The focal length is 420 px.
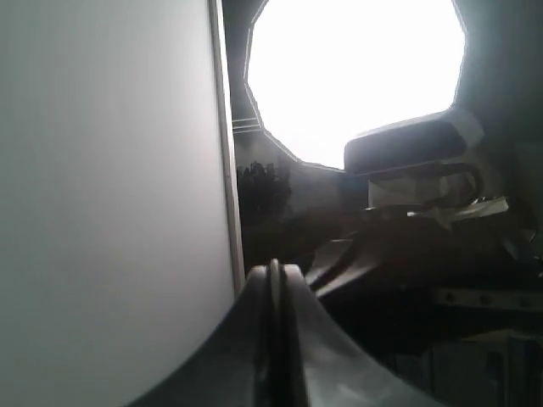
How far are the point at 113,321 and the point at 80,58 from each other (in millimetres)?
549

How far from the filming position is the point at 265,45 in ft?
6.109

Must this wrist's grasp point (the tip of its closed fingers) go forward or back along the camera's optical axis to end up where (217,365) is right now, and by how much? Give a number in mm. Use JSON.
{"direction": "back", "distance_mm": 50}

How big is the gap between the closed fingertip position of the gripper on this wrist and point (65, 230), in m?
0.761

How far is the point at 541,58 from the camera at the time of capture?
2.917 metres

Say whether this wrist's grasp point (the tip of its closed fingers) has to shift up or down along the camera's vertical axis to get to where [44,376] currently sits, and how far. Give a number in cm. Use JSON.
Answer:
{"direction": "down", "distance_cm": 29.6}

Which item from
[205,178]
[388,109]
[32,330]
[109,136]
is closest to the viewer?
[32,330]

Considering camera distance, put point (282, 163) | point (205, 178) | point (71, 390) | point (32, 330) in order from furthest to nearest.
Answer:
point (282, 163) → point (205, 178) → point (71, 390) → point (32, 330)

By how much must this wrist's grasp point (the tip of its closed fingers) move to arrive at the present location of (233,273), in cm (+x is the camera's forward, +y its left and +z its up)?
(143.5, 13.7, -30.0)

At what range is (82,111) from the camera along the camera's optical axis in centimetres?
83.6

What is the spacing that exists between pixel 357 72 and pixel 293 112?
317mm

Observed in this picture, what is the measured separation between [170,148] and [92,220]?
0.361 m

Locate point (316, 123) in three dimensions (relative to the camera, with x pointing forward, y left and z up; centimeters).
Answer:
(184.0, -20.7, 27.0)

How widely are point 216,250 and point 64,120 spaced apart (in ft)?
2.436

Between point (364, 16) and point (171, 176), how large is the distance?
110.4 centimetres

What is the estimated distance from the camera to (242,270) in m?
1.600

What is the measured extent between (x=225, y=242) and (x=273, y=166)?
1826 millimetres

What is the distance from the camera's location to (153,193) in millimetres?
1065

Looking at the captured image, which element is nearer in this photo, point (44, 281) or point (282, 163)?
point (44, 281)

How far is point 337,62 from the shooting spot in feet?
5.870

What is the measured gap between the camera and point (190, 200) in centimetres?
125.4

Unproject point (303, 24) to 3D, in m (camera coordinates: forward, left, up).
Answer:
(1.810, -0.144, 0.692)

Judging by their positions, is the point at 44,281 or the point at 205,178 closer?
the point at 44,281

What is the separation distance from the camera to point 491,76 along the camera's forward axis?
299.9cm

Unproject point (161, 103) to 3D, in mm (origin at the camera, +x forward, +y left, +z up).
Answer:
(1120, 290, 218)

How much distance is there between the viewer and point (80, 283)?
809 millimetres

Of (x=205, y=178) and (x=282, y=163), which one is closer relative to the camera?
(x=205, y=178)
